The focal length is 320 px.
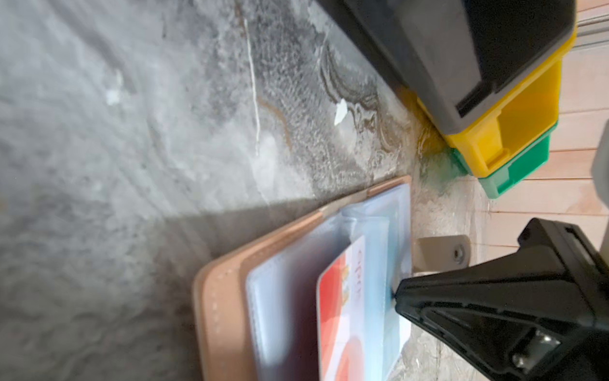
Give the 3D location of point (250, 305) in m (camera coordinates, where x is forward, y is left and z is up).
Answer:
(0.088, 0.015, -0.030)

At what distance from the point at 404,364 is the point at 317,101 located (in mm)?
183

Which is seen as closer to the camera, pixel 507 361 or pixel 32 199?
pixel 32 199

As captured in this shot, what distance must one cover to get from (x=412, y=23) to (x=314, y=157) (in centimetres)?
5.0

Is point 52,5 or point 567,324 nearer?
point 52,5

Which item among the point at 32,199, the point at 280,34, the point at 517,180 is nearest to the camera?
the point at 32,199

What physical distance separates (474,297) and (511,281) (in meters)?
0.020

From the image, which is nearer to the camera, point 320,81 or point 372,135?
point 320,81

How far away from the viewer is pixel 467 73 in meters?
0.147

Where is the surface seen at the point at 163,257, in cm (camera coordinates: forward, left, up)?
(7.4, 3.2, -1.5)

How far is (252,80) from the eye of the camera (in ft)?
0.323

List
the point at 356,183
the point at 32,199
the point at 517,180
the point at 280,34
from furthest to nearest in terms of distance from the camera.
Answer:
the point at 517,180, the point at 356,183, the point at 280,34, the point at 32,199

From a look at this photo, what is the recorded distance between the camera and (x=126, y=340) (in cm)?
6.7

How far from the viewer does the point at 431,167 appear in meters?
0.254

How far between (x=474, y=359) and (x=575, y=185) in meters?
0.659

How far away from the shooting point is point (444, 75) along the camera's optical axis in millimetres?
139

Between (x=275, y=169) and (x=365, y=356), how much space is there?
90 mm

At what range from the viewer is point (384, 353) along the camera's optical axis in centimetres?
16.1

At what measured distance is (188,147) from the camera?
81mm

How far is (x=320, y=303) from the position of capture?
0.099 m

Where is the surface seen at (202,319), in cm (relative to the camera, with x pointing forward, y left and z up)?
(7.4, 2.4, -2.8)

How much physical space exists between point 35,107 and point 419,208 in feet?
0.707

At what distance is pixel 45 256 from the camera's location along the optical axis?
5.7cm
